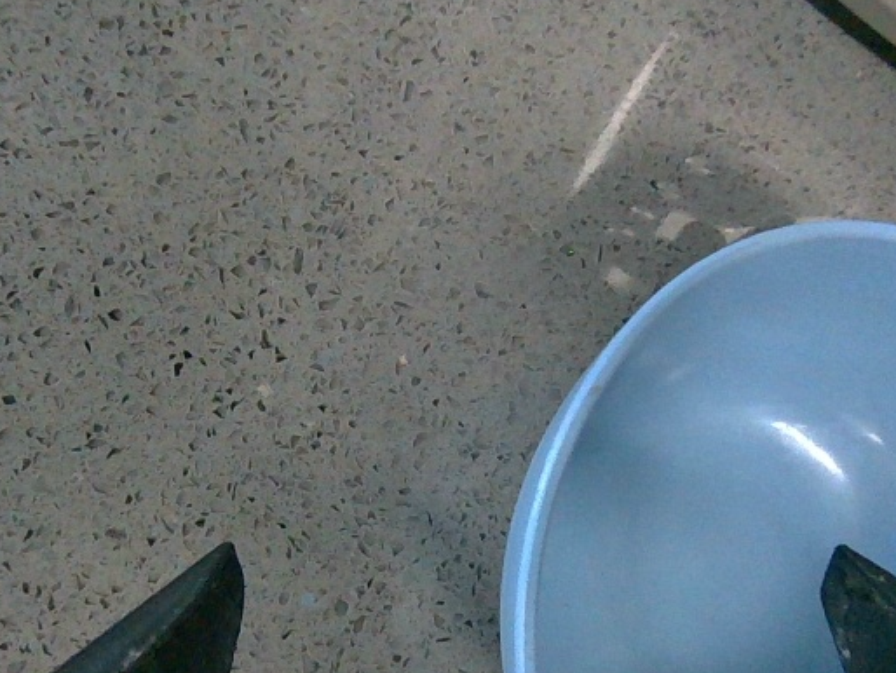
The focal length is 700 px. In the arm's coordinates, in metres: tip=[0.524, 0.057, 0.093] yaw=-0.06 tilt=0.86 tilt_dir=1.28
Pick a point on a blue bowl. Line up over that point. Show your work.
Blue bowl: at (807, 396)
Spot straight below the gripper: (522, 569)
Offset right in the picture ≈ 0.078 m
Offset up in the picture ≈ 0.045 m
Picture right, in the arm's axes = (cos(yaw), sin(yaw)) = (cos(-0.06), sin(-0.06)) = (0.998, -0.060)
Picture up, in the arm's axes = (-sin(yaw), cos(yaw)) = (0.060, 0.998)
Move = offset right × picture right + offset up × picture up = 0.078 × (0.998, -0.060) + 0.045 × (0.060, 0.998) = (0.081, 0.040) m
Target = tip + move = (0.524, 0.057) + (0.081, 0.040) = (0.605, 0.097) m
Distance to move = √(0.081² + 0.040²) = 0.090 m
Lined up already (within 0.02 m)? 0.090 ≥ 0.02, so no
